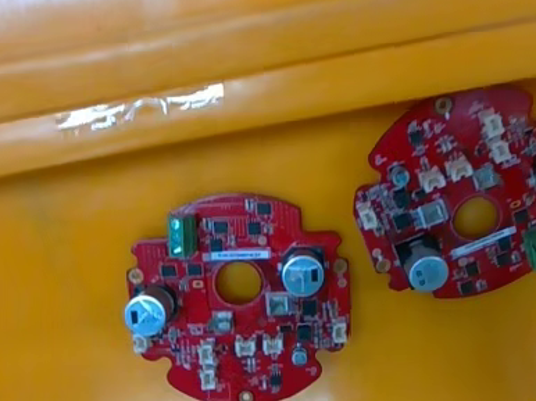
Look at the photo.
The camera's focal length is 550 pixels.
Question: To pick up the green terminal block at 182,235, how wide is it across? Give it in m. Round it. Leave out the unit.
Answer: 0.01

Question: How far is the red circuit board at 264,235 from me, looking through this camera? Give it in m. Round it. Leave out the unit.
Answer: 0.22

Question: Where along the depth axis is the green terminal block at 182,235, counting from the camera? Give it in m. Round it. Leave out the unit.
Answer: 0.21

